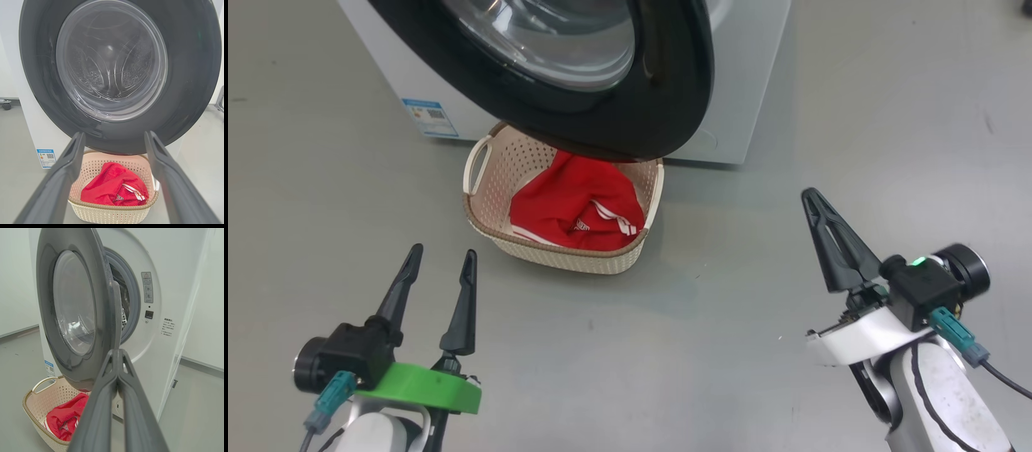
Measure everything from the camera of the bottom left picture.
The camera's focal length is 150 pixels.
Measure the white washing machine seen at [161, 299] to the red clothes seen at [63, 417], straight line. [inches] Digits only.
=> 18.9
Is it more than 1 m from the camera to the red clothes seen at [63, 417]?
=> nope
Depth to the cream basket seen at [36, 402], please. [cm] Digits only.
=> 56.5
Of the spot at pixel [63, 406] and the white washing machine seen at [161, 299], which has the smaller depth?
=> white washing machine seen at [161, 299]
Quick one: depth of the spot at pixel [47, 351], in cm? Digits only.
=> 69.3
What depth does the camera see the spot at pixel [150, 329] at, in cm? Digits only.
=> 45.3
